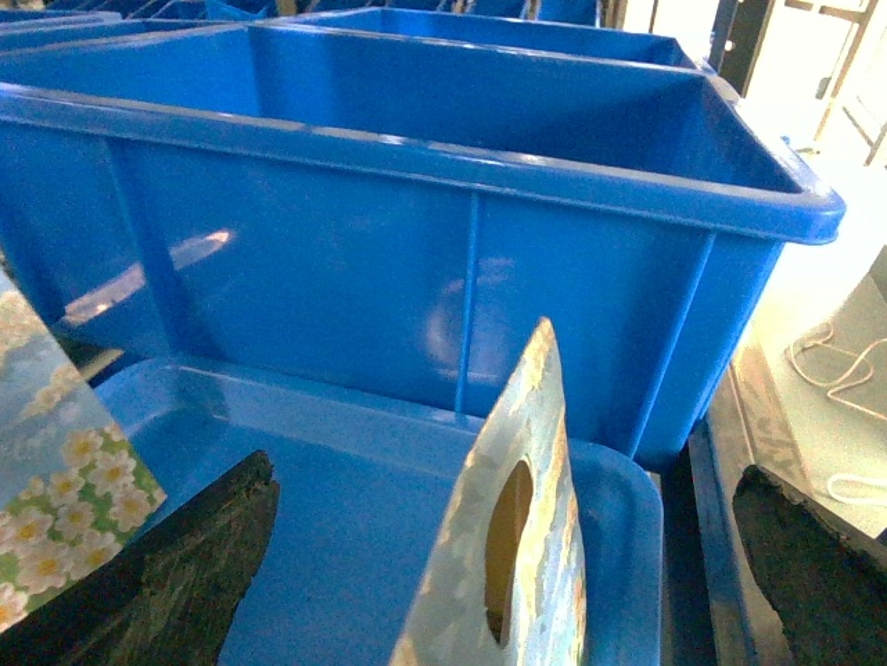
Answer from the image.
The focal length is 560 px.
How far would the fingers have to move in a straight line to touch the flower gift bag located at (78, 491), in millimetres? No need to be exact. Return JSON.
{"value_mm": 226}
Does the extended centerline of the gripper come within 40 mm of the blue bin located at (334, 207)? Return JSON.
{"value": false}
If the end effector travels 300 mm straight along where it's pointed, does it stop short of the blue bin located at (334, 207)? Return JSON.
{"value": false}
